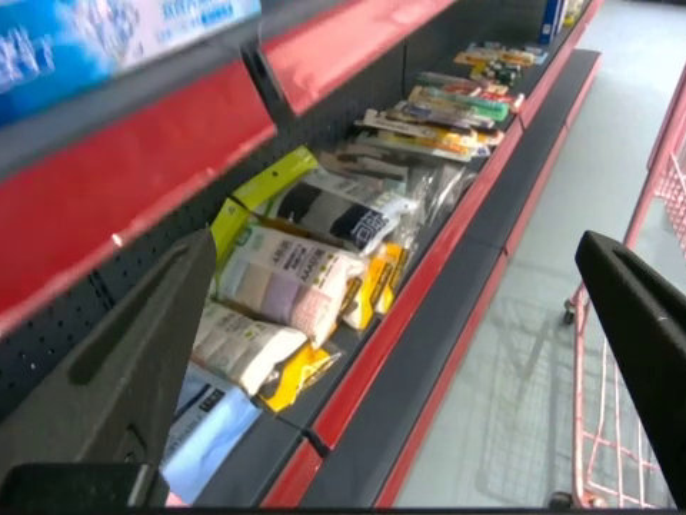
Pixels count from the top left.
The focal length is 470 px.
pixel (548, 57) depth from viewpoint:
130.9 cm
depth of pixel (389, 432):
94.0 cm
nearest pick (pixel (376, 424), pixel (212, 318)):
Pixel (212, 318)
distance camera to pixel (620, 183):
177.3 cm
closer to viewer pixel (386, 25) vs pixel (555, 305):
Pixel (386, 25)
